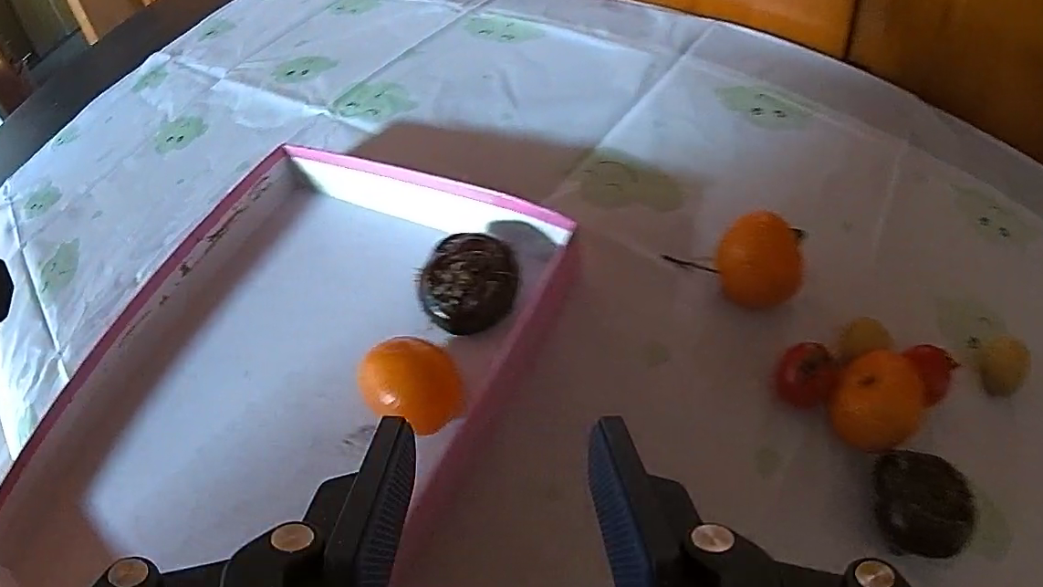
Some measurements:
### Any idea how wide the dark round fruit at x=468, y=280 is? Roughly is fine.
0.04 m.

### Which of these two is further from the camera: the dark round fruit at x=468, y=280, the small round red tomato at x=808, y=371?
The dark round fruit.

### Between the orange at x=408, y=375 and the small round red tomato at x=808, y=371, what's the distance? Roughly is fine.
0.15 m.

